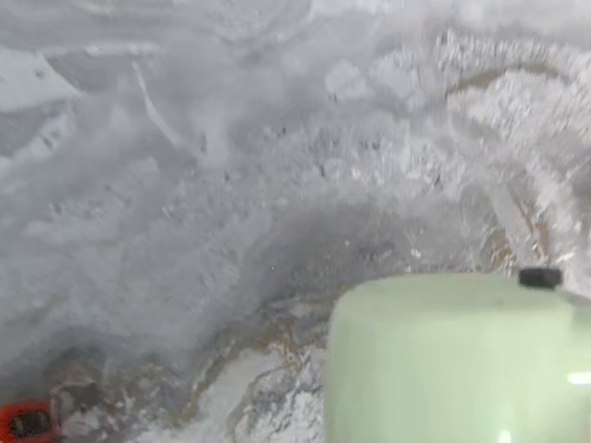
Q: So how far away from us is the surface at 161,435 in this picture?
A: around 20 centimetres
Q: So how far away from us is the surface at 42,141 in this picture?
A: around 22 centimetres
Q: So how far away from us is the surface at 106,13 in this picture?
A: around 21 centimetres
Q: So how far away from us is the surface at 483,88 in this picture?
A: around 17 centimetres
